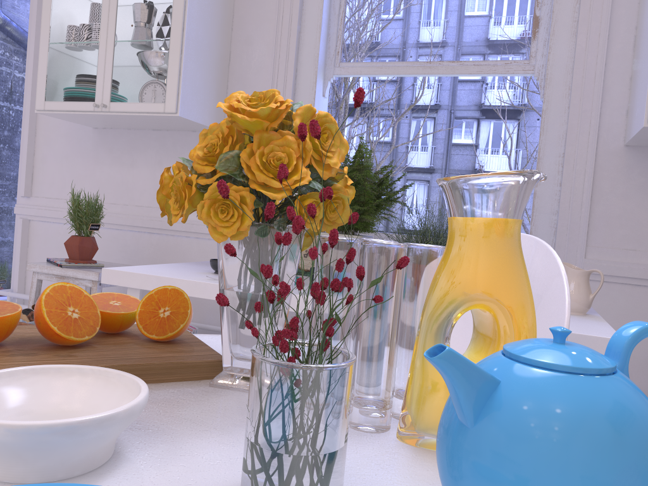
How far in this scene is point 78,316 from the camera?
0.68 m

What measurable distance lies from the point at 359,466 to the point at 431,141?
556cm

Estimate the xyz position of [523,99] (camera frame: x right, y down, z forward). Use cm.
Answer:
(195, -141, 548)

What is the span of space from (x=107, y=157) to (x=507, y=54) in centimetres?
210

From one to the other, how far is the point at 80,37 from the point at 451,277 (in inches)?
104

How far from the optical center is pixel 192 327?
2481 mm

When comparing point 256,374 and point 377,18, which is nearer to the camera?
point 256,374

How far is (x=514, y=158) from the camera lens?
5512 millimetres

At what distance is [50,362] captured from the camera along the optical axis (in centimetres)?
60

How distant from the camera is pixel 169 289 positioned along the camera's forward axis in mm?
759

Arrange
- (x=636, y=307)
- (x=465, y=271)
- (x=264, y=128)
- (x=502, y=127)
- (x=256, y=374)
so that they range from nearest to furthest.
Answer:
(x=256, y=374) → (x=465, y=271) → (x=264, y=128) → (x=636, y=307) → (x=502, y=127)

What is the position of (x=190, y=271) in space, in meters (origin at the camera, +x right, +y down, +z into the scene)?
(-0.46, 0.10, 1.93)

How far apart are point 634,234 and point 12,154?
3.99m

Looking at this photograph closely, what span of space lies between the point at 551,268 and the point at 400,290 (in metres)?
0.57

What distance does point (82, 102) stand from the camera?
2614 mm

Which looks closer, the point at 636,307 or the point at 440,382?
the point at 440,382

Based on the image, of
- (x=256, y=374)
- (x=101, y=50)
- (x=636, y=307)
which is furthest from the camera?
(x=101, y=50)

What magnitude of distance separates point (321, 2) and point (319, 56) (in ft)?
0.83

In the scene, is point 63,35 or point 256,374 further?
point 63,35

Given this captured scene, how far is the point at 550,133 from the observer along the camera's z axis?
233 cm

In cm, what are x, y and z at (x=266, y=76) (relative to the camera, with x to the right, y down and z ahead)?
(-28, -81, 273)

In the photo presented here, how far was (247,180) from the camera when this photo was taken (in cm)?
56

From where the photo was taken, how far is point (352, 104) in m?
6.07
